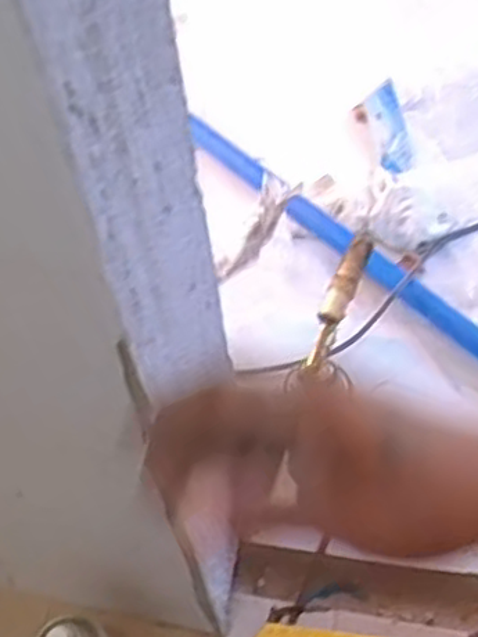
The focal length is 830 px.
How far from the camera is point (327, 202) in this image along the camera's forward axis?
1.15m

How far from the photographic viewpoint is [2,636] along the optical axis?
0.84m

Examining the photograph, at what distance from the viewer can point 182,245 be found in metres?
0.54

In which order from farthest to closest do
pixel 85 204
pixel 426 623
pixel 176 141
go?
pixel 426 623
pixel 176 141
pixel 85 204

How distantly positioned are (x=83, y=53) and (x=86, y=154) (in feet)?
0.14

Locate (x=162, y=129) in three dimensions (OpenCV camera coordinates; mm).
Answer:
(-42, -106, 474)

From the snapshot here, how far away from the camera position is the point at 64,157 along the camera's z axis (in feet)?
1.16

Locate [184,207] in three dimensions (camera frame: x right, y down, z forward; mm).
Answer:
(-34, -70, 533)

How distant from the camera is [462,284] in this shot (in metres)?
1.03

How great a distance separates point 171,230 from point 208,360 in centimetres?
14.4

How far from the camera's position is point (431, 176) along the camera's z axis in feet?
3.84

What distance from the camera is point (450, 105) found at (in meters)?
1.23

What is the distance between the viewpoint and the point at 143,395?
481 millimetres

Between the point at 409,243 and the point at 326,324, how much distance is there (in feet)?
1.17

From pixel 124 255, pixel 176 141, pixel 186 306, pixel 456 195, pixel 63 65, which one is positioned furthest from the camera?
pixel 456 195

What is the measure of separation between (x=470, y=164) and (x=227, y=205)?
35.7cm

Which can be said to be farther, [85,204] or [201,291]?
[201,291]

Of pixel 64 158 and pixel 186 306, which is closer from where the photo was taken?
pixel 64 158

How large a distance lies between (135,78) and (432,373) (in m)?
0.63

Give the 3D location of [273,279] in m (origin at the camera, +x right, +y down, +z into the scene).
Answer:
(0.045, -0.050, 1.064)

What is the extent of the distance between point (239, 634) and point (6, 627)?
240mm

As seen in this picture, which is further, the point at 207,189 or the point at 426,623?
the point at 207,189

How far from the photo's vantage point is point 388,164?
118.6cm
